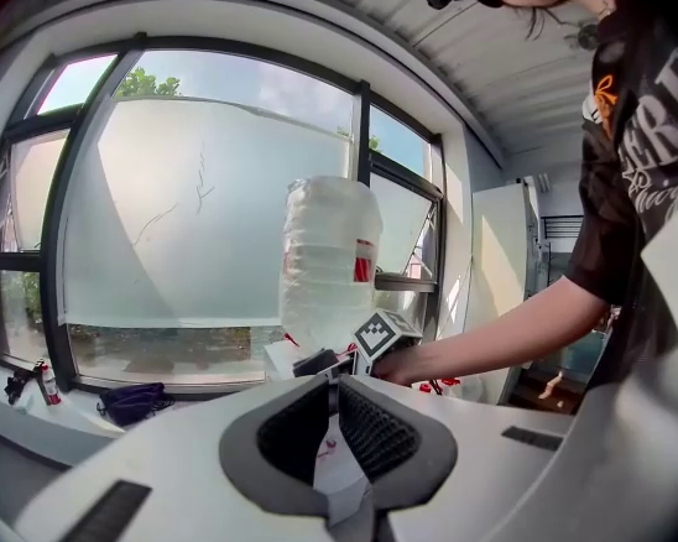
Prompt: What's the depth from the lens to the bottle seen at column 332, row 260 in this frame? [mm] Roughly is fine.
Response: Around 412 millimetres.

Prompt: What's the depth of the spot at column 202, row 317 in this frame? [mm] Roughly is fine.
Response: Around 791 millimetres.

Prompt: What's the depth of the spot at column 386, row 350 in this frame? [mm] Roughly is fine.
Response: Around 245 millimetres.

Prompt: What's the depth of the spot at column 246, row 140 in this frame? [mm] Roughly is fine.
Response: Around 861 millimetres.

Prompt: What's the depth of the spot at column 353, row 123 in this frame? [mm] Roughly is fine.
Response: Around 1139 millimetres.

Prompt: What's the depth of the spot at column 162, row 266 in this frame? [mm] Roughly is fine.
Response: Around 697 millimetres.

